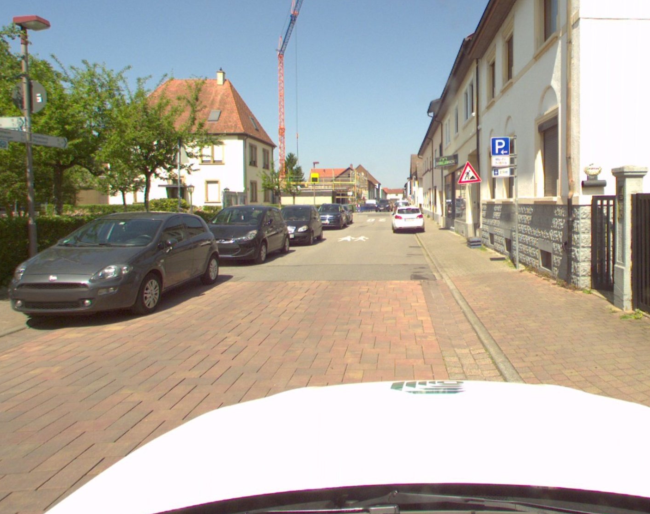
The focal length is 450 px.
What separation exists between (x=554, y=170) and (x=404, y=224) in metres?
16.0

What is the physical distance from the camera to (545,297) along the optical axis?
6.59 metres

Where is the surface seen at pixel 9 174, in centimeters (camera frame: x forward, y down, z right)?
(2079, -337, -1215)

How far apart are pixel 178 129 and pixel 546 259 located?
11850 mm

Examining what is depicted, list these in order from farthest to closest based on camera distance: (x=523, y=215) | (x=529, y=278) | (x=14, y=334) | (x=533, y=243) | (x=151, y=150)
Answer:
(x=151, y=150)
(x=523, y=215)
(x=533, y=243)
(x=529, y=278)
(x=14, y=334)

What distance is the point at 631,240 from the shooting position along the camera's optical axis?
5.24 metres

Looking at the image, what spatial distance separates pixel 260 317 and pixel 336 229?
23092 millimetres

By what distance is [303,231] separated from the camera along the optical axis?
18288 millimetres

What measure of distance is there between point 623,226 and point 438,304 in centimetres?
309

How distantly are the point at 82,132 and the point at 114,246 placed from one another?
4.98m

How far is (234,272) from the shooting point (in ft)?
38.4

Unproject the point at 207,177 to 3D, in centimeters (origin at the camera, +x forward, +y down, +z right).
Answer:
(4247, -708, -986)

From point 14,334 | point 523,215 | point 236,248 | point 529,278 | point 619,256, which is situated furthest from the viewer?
point 236,248

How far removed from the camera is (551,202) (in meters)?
7.77

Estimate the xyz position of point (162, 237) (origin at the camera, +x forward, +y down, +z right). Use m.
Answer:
(8.08, -0.36, -2.52)

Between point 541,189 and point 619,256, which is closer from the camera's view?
point 619,256

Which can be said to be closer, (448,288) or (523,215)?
(448,288)

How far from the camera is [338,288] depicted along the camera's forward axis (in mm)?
8931

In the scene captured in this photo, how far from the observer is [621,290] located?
5.38 m

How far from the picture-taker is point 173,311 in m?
7.58

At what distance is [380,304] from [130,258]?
369 centimetres

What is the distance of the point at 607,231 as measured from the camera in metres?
6.47

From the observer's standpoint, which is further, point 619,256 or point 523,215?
point 523,215
